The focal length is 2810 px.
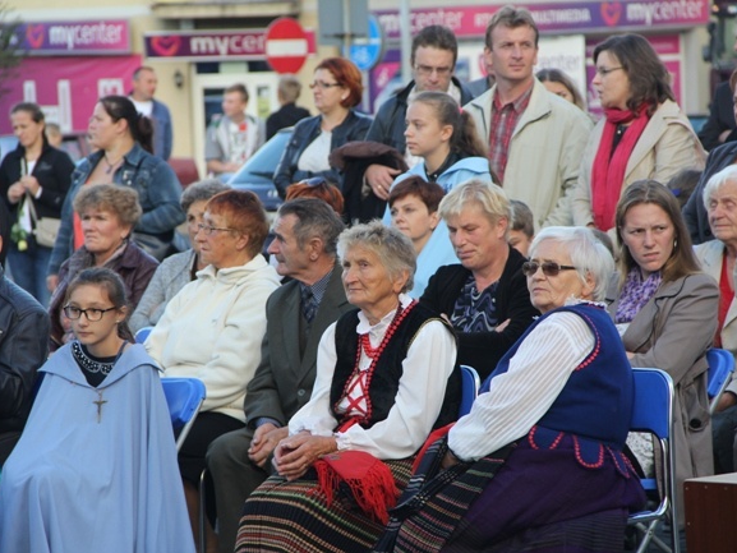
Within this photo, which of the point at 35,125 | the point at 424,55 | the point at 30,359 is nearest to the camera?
the point at 30,359

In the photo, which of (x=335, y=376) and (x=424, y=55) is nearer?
(x=335, y=376)

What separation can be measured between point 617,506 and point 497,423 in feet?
1.79

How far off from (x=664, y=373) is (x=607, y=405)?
0.88 meters

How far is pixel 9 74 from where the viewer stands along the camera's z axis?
187 ft

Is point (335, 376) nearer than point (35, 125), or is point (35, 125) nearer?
point (335, 376)

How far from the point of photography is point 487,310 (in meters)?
13.0

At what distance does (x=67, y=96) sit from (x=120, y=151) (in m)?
40.0

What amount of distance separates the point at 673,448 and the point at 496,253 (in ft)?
6.05

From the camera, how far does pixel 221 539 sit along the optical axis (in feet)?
43.2

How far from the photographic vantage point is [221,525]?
1317cm

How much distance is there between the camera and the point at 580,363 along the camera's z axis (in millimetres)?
10483

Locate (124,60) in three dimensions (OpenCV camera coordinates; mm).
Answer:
(-5070, -4486, 58415)

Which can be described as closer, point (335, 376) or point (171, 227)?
point (335, 376)

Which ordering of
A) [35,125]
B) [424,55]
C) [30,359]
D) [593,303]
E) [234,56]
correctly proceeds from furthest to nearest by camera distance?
[234,56], [35,125], [424,55], [30,359], [593,303]

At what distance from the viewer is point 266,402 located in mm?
13334

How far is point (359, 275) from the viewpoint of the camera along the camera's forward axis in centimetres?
1216

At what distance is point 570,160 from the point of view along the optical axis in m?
17.1

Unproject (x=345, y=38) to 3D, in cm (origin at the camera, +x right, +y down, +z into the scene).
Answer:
(-22, -229, 2705)

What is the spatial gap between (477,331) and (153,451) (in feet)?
5.24

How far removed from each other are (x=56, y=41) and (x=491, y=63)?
42.0 metres

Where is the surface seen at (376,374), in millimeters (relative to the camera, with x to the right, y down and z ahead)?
(33, 420, 12006)

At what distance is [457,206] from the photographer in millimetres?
13280
